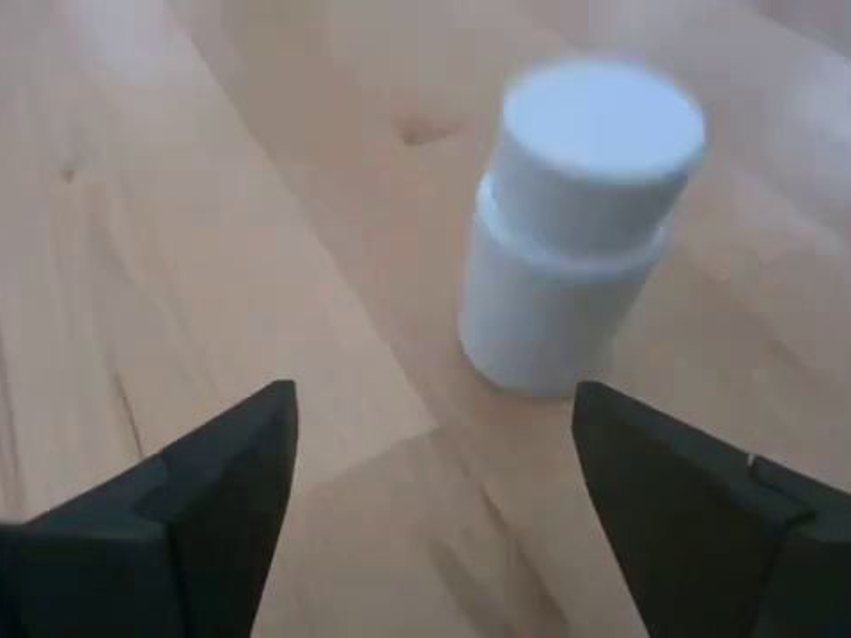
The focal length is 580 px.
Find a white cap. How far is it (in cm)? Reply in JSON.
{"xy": [600, 144], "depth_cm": 11.0}
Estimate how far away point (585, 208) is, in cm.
11.1
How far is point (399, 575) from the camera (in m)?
0.136
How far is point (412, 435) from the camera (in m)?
0.159
